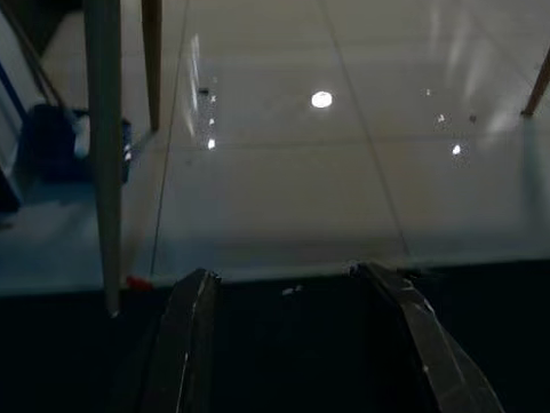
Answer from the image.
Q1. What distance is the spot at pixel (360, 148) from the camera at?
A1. about 132.0 centimetres

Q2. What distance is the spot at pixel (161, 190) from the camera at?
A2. about 120.4 centimetres

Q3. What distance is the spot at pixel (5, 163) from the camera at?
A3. about 109.7 centimetres

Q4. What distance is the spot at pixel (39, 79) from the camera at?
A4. about 127.1 centimetres

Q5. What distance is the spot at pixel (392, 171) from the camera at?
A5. about 125.4 centimetres

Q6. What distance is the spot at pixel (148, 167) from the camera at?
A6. about 126.5 centimetres

